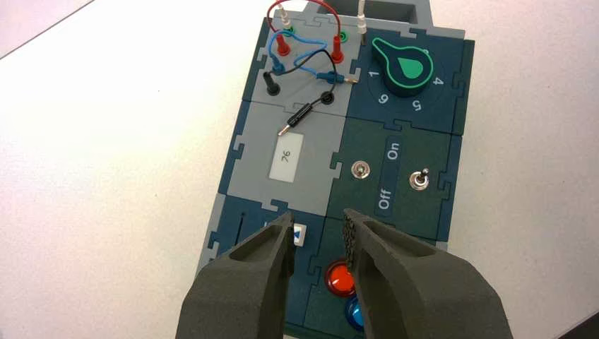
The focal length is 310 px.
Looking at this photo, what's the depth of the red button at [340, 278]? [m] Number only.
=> 0.26
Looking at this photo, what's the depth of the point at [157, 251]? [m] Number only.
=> 0.39
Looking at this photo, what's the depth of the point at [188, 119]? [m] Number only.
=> 0.41
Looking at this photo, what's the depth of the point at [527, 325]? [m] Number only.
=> 0.32
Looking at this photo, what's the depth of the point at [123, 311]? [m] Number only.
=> 0.38
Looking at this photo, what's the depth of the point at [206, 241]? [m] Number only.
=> 0.29
